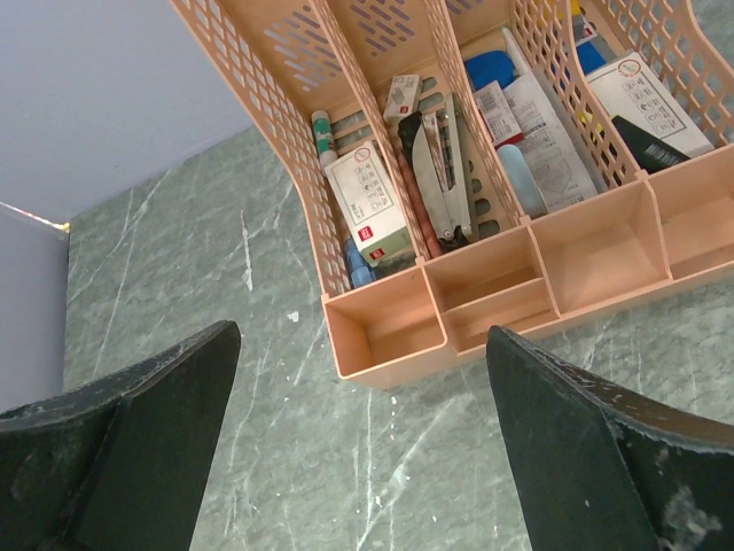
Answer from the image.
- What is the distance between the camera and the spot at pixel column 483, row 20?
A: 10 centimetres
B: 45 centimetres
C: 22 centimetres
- B
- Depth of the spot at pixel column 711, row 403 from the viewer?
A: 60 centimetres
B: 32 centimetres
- B
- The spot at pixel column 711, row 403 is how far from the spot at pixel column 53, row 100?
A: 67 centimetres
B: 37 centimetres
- A
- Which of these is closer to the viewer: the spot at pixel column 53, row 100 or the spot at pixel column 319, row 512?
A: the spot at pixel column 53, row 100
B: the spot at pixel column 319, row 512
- B
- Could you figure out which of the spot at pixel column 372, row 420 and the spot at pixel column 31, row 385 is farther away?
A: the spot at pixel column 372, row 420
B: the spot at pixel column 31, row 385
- B
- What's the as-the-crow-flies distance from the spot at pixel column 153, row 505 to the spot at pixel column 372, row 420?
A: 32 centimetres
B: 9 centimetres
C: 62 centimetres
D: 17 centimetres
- A
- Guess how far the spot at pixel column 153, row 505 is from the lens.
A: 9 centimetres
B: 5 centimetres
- A
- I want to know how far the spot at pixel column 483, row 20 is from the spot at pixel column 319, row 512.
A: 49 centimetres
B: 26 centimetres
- A
